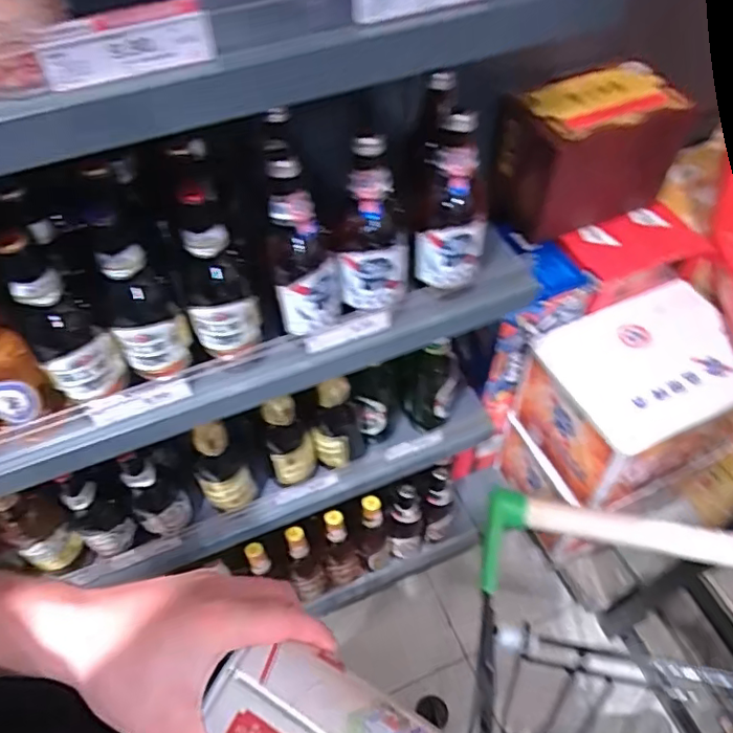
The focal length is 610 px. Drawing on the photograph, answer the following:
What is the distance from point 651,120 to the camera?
96.2 cm

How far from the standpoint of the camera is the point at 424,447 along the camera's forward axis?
1.016 metres

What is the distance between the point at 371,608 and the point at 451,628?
0.649 feet

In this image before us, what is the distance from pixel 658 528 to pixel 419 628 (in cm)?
107.2

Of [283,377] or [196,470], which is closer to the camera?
[283,377]

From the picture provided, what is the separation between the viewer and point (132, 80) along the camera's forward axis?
1.309 ft

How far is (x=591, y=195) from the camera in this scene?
104.5 centimetres

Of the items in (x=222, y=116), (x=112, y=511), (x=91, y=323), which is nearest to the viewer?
(x=222, y=116)

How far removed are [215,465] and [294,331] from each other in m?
0.301

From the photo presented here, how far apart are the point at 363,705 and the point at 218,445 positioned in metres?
0.522

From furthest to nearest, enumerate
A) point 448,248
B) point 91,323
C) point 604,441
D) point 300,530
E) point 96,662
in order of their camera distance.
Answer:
point 300,530 → point 604,441 → point 448,248 → point 91,323 → point 96,662

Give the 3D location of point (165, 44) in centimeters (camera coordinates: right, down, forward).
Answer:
(-13.0, -20.9, 39.4)

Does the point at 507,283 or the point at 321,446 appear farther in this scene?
the point at 321,446

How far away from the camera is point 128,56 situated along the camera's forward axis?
390 mm

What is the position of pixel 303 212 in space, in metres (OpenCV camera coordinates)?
(-0.060, -0.147, 0.576)

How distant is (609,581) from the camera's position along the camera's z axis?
133.3 centimetres

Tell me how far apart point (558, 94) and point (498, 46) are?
60.7 cm

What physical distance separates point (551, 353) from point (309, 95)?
70.0 centimetres

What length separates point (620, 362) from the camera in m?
1.032

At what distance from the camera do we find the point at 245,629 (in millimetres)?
352

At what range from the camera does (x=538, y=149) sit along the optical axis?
97.6 centimetres

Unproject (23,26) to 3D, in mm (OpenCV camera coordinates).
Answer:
(-201, -199, 356)

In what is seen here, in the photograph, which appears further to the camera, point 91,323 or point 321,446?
point 321,446
